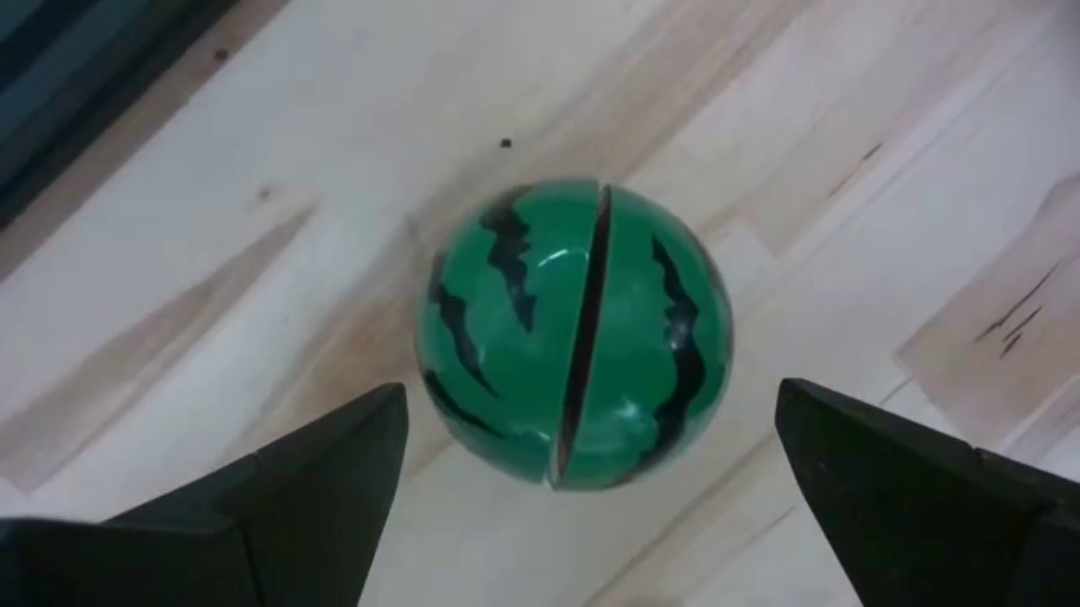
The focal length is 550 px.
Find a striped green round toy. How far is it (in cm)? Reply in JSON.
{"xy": [576, 321], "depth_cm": 8.6}
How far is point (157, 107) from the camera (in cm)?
13.6
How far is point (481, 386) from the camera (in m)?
0.092
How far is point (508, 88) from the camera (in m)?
0.142
